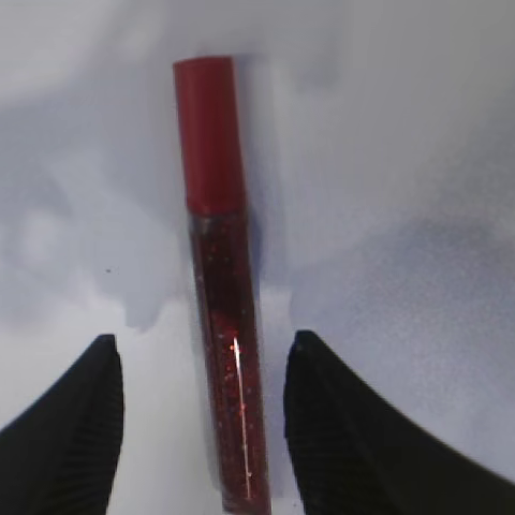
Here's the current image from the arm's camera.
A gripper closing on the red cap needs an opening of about 0.5 in.
